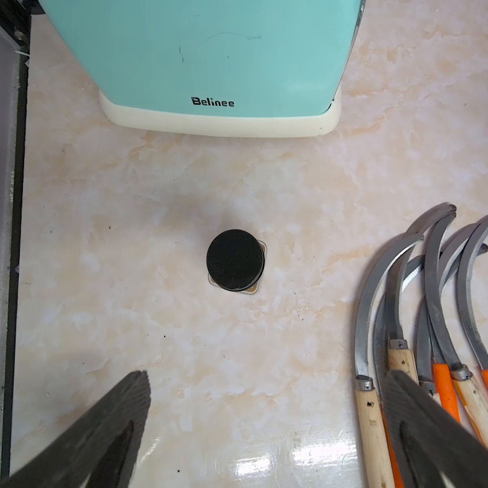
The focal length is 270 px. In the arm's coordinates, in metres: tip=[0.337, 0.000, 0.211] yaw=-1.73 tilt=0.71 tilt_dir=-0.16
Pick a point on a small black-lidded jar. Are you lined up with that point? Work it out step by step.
Small black-lidded jar: at (235, 259)
Going straight down, the gripper lands at: (262, 333)
Offset right in the image: about -0.020 m
Offset up in the image: about 0.057 m
Image right, in the arm's axes = (cos(yaw), sin(yaw)) = (cos(-1.73), sin(-1.73)) = (-0.159, -0.987)
Image up, in the arm's axes = (-sin(yaw), cos(yaw)) = (0.987, -0.159)
Move = offset right * image right + offset up * image up = -0.020 * (-0.159, -0.987) + 0.057 * (0.987, -0.159) = (0.059, 0.011) m
Target = tip + move = (0.337, 0.000) + (0.059, 0.011) = (0.396, 0.011) m
Length of the move = sqrt(0.059^2 + 0.011^2) = 0.060 m
Lined up (within 0.02 m)? 0.060 >= 0.02, so no
